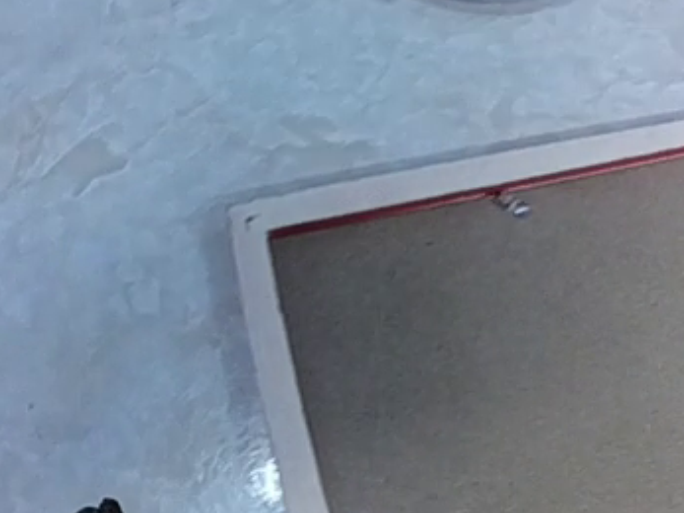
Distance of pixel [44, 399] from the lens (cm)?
27.9 centimeters
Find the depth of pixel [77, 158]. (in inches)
12.9 inches
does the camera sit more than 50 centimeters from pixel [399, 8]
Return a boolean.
false
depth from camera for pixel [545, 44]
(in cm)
36.1 centimeters
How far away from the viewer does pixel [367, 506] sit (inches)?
10.1 inches
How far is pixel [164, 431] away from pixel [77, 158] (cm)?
14.2 centimeters
